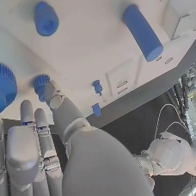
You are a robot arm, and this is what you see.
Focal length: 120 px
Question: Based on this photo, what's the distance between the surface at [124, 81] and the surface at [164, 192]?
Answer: About 54.2 inches.

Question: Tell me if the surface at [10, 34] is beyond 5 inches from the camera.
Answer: No.

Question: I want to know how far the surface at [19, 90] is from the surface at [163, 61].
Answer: About 10.7 inches.

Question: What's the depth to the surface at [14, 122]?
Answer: About 6.7 inches.

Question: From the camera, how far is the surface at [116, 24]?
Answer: About 4.6 inches.

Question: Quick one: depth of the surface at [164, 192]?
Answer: About 41.3 inches.

